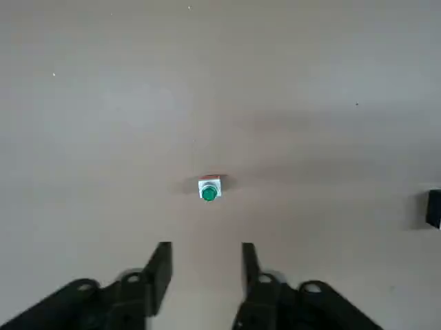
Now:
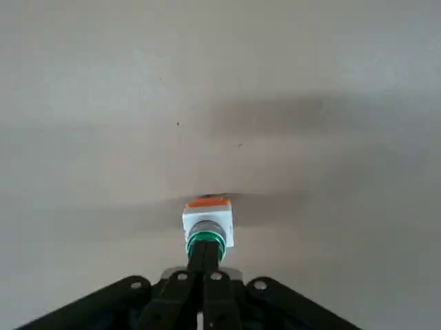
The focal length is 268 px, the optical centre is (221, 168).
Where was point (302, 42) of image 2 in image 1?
[251, 105]
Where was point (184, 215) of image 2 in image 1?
[199, 181]
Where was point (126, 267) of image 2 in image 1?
[167, 213]
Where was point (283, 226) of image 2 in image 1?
[246, 190]
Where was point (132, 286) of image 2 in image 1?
on the gripper
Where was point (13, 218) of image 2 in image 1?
[112, 187]
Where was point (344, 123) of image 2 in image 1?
[272, 140]
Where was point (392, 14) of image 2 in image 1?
[290, 93]
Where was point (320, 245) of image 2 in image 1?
[264, 200]
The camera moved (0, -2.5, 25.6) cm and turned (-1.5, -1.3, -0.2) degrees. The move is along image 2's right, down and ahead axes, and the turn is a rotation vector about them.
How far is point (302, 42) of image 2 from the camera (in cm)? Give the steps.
In image 1: (251, 105)
Lens distortion: small
Without the rotation = (251, 105) rotated by (1.5, 1.3, 0.2) degrees = (258, 97)
Parallax in y = 97 - 42 = 55 px
Pixels from centre = 97 - 168 = -71 px
Depth = (focal length · move down - pixels from centre · move ahead) / parallax = (268 · (-2.5) - (-71) · 25.6) / 55 = (-670 - (-1817.6)) / 55 = 1147.6 / 55 = 20.9 cm
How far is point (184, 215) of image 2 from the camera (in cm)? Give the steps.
In image 1: (199, 181)
Lens distortion: small
Without the rotation = (199, 181) rotated by (1.5, 1.3, 0.2) degrees = (205, 174)
Parallax in y = 174 - 215 = -41 px
Pixels from centre = 174 - 168 = 6 px
Depth = (focal length · move down - pixels from centre · move ahead) / parallax = (268 · (-2.5) - 6 · 25.6) / (-41) = (-670 - 153.6) / (-41) = -823.6 / (-41) = 20.1 cm
